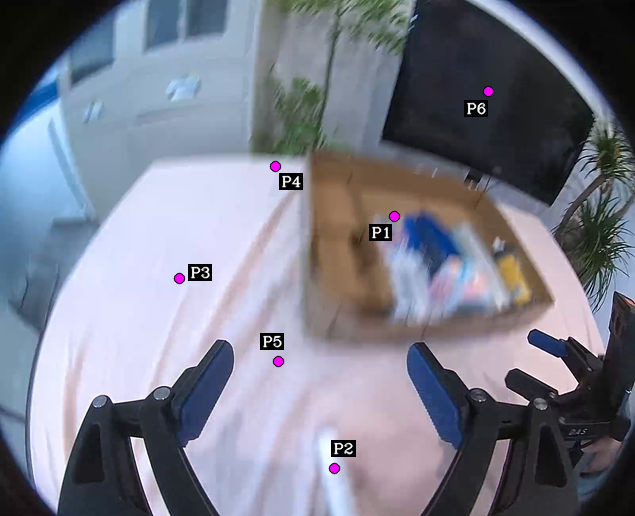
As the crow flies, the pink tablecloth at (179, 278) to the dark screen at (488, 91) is 1063 mm.
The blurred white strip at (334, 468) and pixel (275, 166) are 580 mm apart.
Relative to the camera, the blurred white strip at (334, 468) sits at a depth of 199 mm.
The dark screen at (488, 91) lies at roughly 533 mm from the camera.
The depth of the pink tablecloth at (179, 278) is 319 mm.
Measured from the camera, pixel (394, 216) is 464 mm away.
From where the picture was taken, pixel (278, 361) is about 273 mm away.
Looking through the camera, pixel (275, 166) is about 536 mm away.
